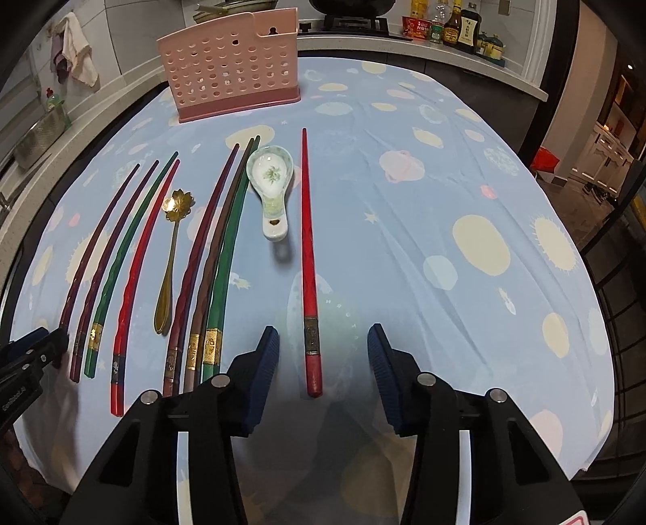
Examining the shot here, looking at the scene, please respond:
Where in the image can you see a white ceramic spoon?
(269, 177)

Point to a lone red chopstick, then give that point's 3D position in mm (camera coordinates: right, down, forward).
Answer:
(308, 263), at (-9, -5, 147)

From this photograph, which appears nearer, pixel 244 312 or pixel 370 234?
pixel 244 312

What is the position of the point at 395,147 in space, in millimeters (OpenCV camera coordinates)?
(68, -120, 215)

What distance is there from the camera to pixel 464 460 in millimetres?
84

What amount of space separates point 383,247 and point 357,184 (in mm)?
61

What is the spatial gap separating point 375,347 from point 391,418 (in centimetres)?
3.6

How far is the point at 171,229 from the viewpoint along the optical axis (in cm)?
16.4

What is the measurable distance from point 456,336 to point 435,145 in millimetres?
201

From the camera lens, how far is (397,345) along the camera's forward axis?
0.121m

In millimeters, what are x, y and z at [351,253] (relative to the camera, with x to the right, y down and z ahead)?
(16, -11, 151)

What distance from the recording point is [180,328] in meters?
0.124

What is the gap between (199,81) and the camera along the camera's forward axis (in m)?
0.229

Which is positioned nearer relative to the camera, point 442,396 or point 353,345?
point 442,396

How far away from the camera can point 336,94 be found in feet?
0.975

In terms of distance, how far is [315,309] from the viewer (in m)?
0.132

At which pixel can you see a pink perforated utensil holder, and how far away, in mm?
(229, 68), 222 mm

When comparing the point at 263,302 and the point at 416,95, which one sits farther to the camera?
the point at 416,95

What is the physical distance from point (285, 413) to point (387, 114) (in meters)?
0.319

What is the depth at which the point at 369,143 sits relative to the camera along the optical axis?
21.7 centimetres
